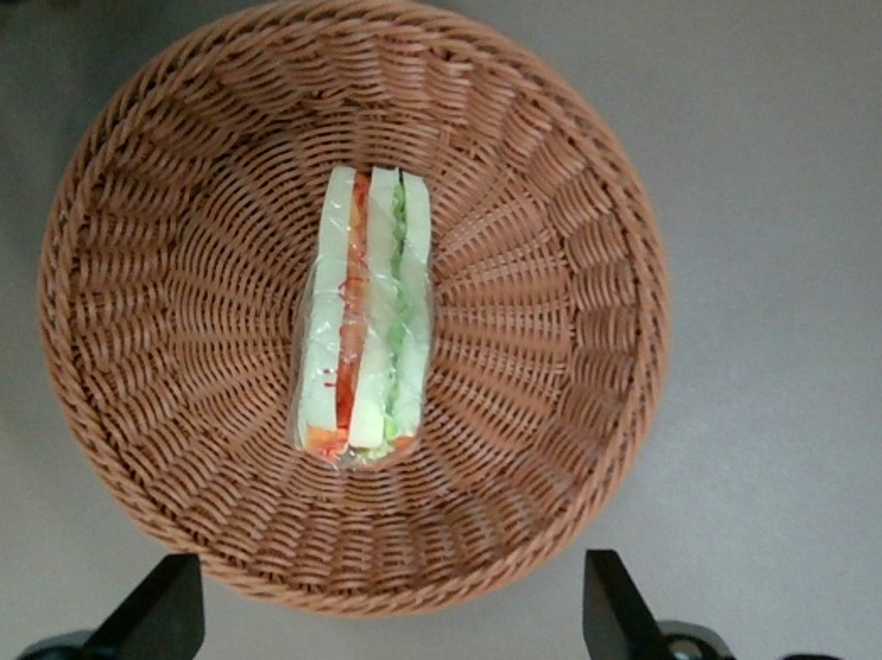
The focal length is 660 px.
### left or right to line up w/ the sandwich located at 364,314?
Left

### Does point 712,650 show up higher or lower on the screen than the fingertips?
Lower

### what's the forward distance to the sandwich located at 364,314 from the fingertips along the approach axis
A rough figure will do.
11 centimetres

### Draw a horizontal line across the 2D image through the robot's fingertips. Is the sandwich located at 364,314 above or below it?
Above

